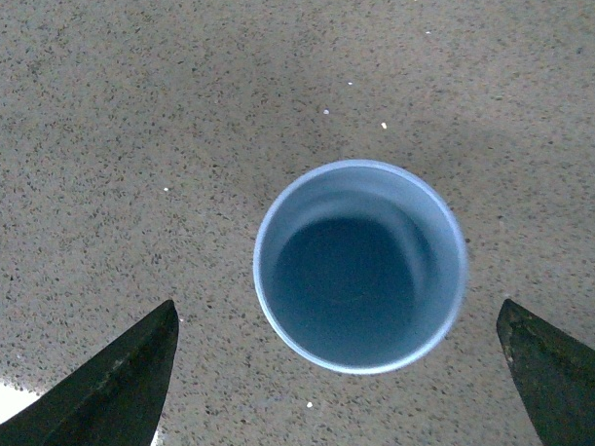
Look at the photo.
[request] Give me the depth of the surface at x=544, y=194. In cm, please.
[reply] Roughly 25.1 centimetres from the viewpoint.
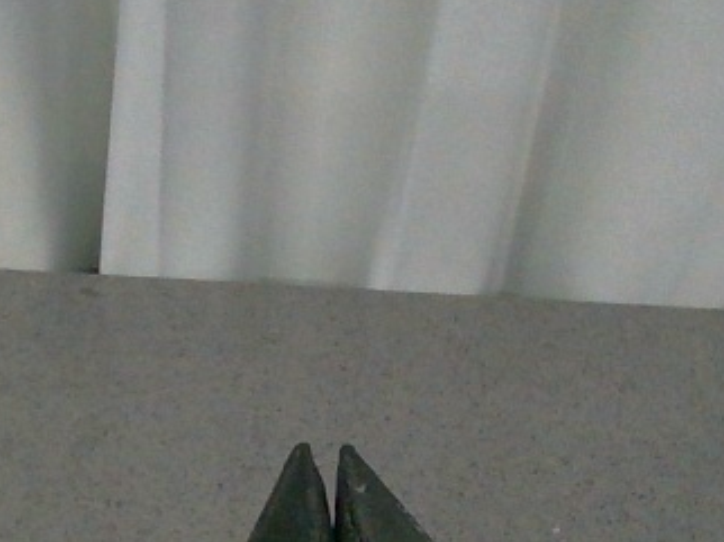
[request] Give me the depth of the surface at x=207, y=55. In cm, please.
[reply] Roughly 58.5 centimetres from the viewpoint.
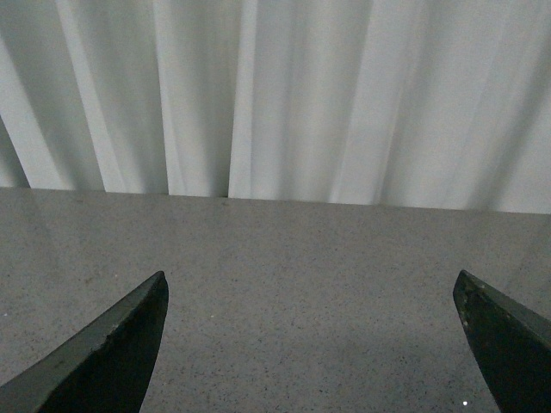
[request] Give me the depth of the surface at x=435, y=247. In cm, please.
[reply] Roughly 57.7 centimetres from the viewpoint.
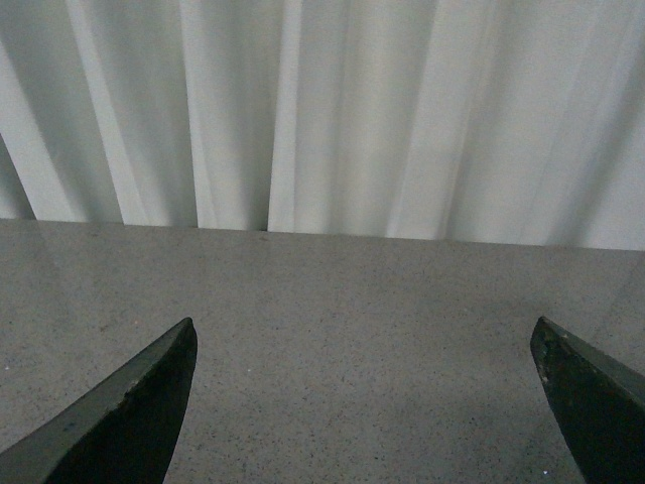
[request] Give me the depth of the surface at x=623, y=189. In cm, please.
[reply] Roughly 61.9 centimetres from the viewpoint.
